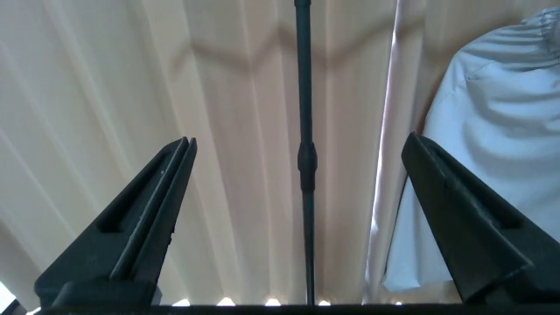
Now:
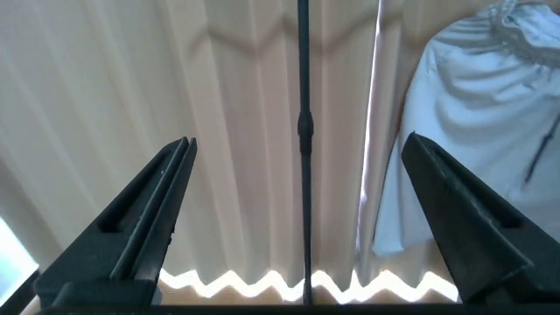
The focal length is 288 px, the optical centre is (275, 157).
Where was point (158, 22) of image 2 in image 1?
[134, 32]
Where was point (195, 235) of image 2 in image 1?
[187, 263]
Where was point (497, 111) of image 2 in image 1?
[547, 142]
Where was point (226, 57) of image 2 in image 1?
[213, 73]
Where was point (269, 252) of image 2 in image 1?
[268, 277]
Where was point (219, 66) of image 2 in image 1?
[205, 83]
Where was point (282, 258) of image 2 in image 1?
[282, 284]
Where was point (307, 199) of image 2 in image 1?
[310, 239]
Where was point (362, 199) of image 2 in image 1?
[373, 229]
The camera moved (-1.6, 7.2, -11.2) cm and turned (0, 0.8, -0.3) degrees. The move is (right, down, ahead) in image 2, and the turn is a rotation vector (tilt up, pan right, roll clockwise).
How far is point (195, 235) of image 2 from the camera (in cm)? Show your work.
Match in image 1: (187, 263)
Lens distortion: small
Corrected for the turn = (187, 263) rotated by (0, -0.8, 0.3) degrees = (182, 263)
Parallax in y = 263 - 235 = 28 px
Pixels from centre = 263 - 157 = 106 px
Depth = (focal length · move down - pixels from centre · move ahead) / parallax = (288 · 7.2 - 106 · (-11.2)) / 28 = (2073.6 - (-1187.2)) / 28 = 3260.8 / 28 = 116.5 cm
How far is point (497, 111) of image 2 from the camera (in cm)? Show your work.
Match in image 1: (547, 142)
Lens distortion: too large to triangulate
Depth by eye ≈ 58.3 cm
